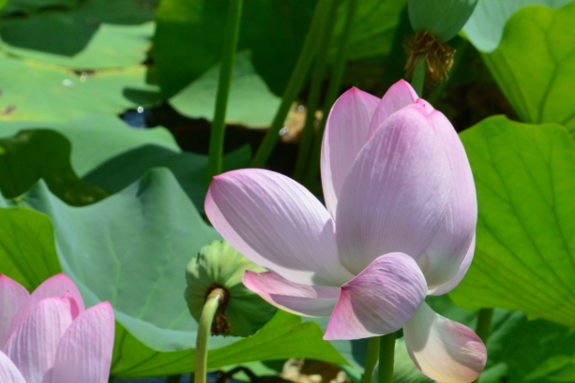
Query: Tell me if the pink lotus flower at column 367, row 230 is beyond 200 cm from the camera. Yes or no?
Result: no
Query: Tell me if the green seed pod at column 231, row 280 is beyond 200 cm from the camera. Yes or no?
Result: no
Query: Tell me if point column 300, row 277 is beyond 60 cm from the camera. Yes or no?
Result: yes
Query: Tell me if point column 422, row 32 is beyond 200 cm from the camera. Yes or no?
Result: no
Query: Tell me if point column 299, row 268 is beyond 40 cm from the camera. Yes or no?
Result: yes
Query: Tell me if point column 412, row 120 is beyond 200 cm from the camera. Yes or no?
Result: no
